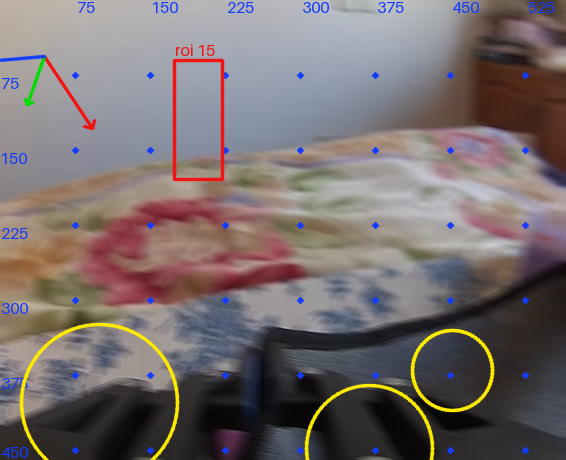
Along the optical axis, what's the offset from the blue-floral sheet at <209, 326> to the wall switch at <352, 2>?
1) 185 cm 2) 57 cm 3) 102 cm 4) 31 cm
3
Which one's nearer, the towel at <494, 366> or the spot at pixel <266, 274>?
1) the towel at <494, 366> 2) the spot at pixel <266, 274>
1
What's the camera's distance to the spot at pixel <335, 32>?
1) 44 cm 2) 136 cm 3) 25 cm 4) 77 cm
2
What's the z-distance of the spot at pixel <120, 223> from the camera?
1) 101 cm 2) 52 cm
2
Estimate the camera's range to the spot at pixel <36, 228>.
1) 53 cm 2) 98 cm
1
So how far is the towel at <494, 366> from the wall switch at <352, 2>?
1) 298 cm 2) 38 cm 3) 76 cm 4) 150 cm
4
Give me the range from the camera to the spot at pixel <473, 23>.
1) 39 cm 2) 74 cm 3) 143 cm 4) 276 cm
3
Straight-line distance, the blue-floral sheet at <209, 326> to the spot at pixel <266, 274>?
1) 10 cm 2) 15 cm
1
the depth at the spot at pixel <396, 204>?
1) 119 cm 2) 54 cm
2
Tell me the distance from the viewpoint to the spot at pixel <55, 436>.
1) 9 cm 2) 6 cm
2
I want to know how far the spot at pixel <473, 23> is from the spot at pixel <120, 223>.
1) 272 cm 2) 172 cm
2
